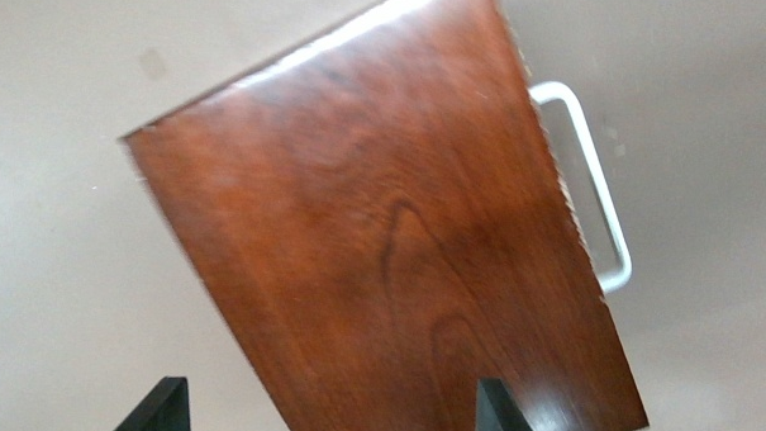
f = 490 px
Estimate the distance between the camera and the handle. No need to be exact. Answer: about 48 centimetres
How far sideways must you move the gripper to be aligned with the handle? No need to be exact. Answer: 19 centimetres to the right
